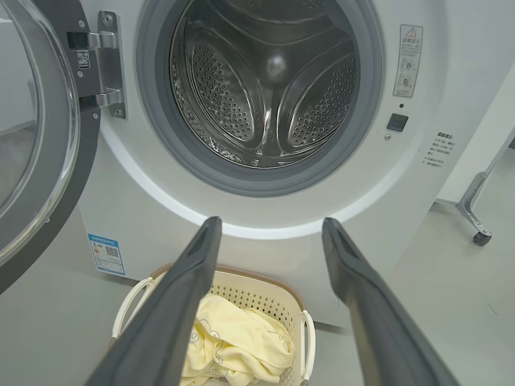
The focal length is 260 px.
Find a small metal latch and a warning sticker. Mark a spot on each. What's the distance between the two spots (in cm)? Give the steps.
Small metal latch: pixel (100, 41), depth ≈ 31.8 cm
Warning sticker: pixel (410, 31), depth ≈ 29.6 cm
Difference across the image ≈ 36.9 cm
Depth difference = 31.8 - 29.6 = 2.2 cm
Distance = sqrt(difference across the image^2 + depth difference^2) = sqrt(36.9^2 + 2.2^2) = 37.0 cm
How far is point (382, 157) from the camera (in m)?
0.373
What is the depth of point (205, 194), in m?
0.452
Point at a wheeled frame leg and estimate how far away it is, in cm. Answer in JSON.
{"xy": [482, 237], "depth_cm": 98.7}
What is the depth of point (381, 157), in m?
0.374
